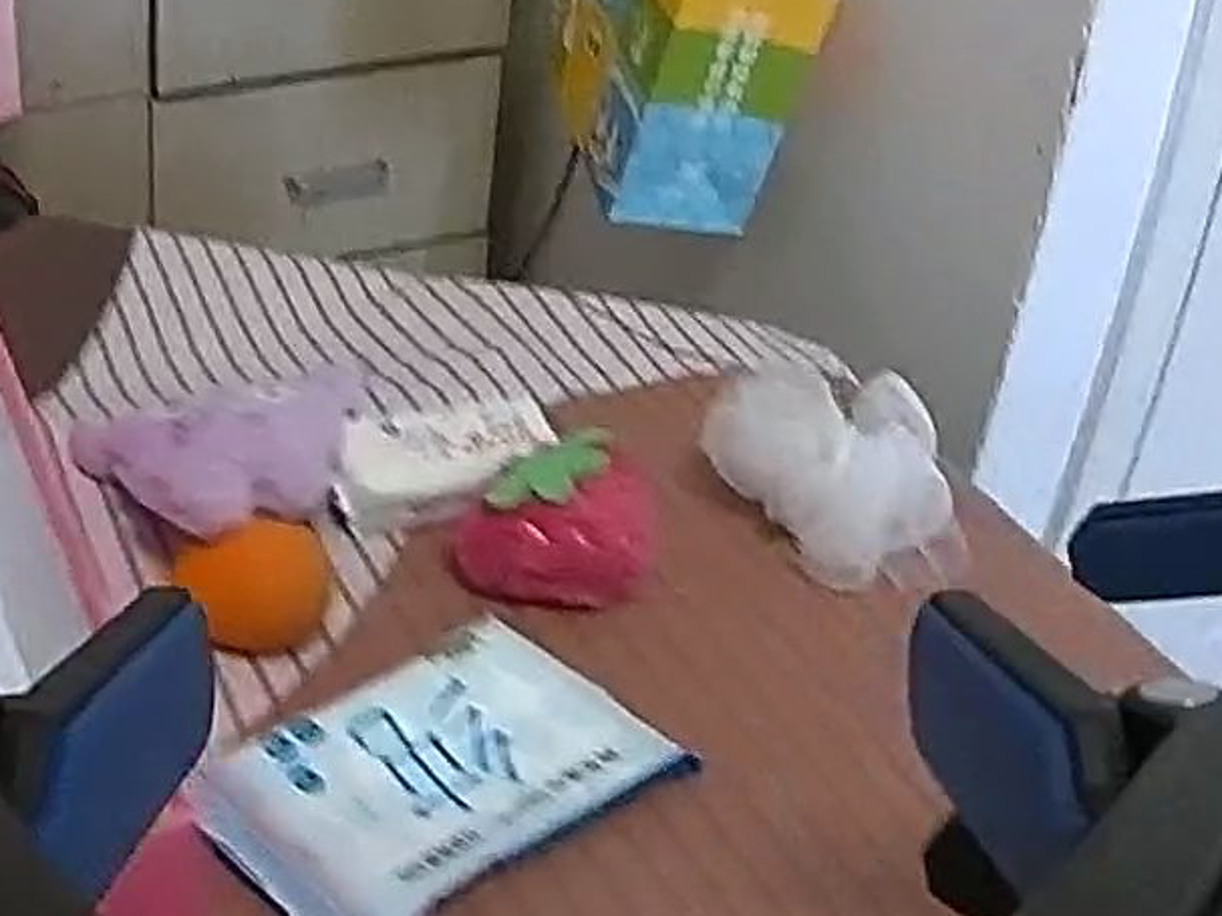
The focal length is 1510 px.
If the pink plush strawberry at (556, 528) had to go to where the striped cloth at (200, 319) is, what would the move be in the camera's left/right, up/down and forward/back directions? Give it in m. 0.151 left / 0.060 up / 0.166 forward
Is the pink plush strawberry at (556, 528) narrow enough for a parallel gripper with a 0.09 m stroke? Yep
